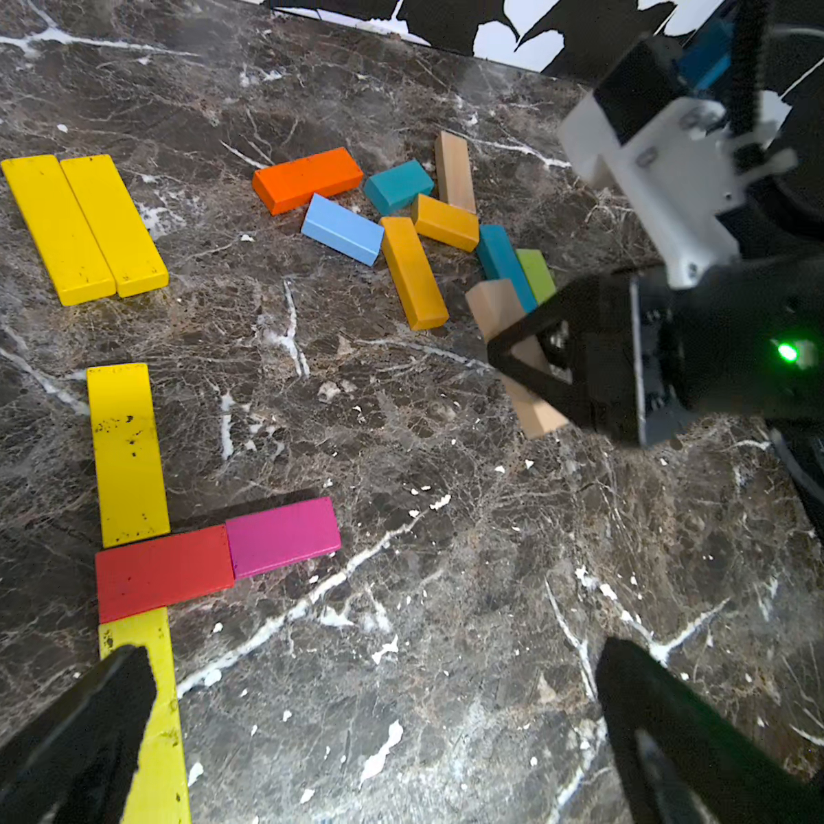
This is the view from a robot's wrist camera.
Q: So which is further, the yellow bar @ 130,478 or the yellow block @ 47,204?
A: the yellow block
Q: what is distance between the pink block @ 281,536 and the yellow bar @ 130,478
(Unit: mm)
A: 81 mm
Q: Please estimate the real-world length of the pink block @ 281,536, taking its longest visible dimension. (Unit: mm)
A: 58 mm
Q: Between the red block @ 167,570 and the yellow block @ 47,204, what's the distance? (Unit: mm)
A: 212 mm
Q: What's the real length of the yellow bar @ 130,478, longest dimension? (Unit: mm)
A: 88 mm
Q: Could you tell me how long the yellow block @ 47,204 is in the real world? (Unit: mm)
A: 94 mm
